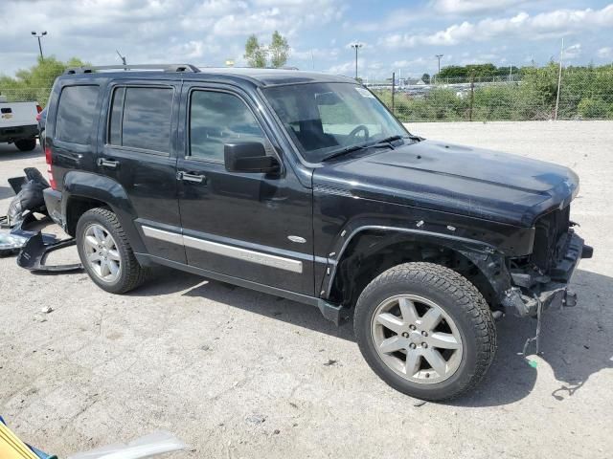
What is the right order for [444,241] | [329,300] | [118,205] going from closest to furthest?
[444,241] → [329,300] → [118,205]

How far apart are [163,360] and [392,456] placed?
1846 millimetres

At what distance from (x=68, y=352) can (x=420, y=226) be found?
9.20ft

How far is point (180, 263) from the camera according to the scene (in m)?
4.51

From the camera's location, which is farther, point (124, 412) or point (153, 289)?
point (153, 289)

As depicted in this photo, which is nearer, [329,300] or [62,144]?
[329,300]

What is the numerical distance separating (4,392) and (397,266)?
8.93 ft

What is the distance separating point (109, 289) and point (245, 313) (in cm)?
143

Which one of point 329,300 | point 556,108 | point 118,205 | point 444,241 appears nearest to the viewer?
point 444,241

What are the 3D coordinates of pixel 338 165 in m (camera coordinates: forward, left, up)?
(3.59, -0.22, 0.43)

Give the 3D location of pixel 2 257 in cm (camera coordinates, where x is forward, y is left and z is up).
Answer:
(631, 359, -33)

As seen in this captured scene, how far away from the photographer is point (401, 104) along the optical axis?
22656 mm

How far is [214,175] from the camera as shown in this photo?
394 centimetres

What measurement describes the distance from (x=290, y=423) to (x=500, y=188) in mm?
1872

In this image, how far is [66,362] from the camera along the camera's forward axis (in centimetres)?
391

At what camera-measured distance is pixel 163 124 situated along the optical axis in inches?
169

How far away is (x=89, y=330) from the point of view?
4414mm

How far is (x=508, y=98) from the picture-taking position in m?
21.0

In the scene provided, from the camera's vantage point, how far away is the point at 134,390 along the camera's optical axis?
355 cm

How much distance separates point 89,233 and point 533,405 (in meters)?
4.03

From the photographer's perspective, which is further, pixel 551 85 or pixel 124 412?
pixel 551 85

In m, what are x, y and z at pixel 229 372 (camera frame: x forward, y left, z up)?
(3.74, 0.54, -1.00)

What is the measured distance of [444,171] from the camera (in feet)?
11.5
